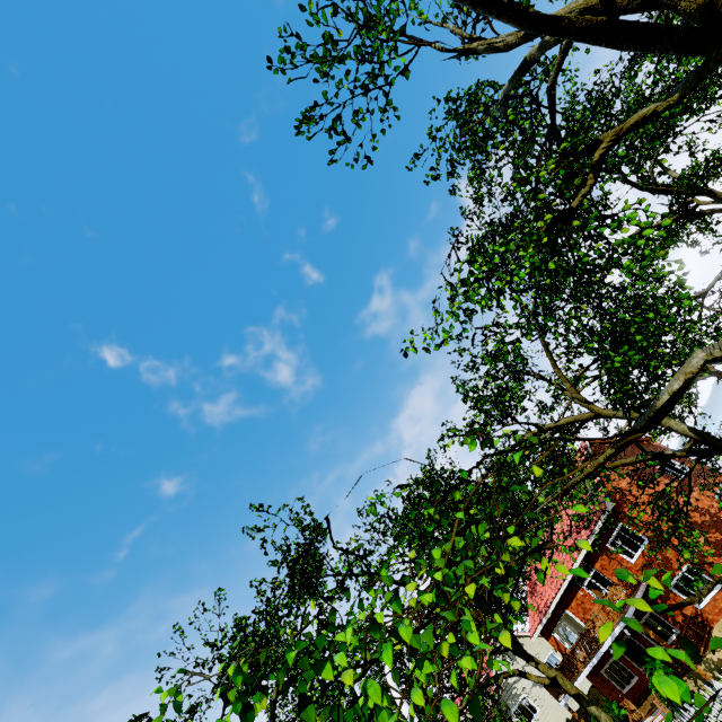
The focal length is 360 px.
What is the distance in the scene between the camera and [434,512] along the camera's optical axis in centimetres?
375

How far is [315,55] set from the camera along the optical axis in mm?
4641

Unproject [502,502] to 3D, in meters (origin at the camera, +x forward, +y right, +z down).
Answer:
(3.88, 1.52, 1.52)

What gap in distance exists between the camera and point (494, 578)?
3.38 m

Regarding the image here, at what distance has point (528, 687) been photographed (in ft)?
98.4

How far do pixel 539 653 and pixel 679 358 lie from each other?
34.6 meters

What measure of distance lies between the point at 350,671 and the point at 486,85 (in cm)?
1306

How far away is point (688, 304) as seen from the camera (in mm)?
5613

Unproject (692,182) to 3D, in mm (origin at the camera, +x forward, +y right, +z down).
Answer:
(14766, 13543, -7314)

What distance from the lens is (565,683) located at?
14883 millimetres

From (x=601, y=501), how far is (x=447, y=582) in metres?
22.7

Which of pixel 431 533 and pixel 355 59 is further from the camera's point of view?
pixel 355 59

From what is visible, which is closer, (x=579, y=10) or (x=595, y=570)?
(x=579, y=10)

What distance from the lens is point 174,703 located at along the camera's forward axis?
2.70m

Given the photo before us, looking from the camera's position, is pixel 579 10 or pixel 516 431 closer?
pixel 516 431

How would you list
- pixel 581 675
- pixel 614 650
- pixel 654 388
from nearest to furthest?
1. pixel 614 650
2. pixel 654 388
3. pixel 581 675

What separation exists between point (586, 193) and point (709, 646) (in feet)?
77.8

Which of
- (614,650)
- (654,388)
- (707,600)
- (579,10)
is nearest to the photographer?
(614,650)

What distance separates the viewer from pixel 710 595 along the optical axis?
17766 mm

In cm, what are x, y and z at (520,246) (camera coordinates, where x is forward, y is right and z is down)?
(611, 270, -194)

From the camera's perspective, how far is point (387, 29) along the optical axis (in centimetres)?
461

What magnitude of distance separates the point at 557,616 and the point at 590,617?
245 cm

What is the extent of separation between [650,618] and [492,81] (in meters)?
27.4
